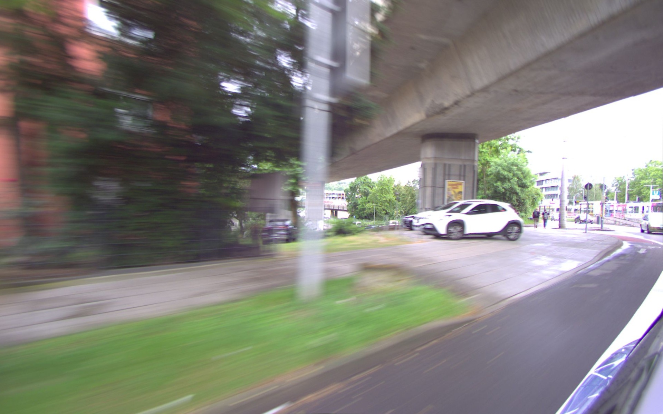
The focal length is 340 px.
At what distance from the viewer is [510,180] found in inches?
1646

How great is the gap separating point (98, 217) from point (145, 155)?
1.38 metres

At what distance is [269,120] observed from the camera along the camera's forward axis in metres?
5.77

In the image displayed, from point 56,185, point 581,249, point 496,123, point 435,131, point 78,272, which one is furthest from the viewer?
point 435,131

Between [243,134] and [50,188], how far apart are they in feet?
11.0

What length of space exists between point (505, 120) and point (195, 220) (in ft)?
64.4

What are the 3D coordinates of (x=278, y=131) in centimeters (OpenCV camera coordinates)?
(-85, -121, 605)

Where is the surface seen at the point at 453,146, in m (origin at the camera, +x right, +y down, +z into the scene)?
(8.81, -3.78, 23.83)

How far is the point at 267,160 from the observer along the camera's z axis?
8.27m

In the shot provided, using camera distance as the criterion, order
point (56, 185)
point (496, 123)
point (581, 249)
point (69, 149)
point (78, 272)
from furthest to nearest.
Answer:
point (496, 123) > point (581, 249) > point (78, 272) > point (56, 185) > point (69, 149)

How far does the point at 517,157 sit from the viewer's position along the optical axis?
4036 centimetres

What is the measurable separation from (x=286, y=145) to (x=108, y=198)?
4797 millimetres

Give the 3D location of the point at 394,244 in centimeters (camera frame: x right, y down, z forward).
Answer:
(217, 127, 1102)

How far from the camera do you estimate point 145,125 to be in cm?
595

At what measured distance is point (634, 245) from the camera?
13242 millimetres

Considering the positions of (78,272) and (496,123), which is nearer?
(78,272)

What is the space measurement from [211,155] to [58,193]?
2.97 meters

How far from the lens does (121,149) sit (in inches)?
259

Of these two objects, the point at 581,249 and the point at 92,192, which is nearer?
the point at 92,192

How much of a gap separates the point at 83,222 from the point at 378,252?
253 inches

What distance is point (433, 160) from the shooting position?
23.8 m

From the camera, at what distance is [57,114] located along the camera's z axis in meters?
5.94

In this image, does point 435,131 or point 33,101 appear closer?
point 33,101
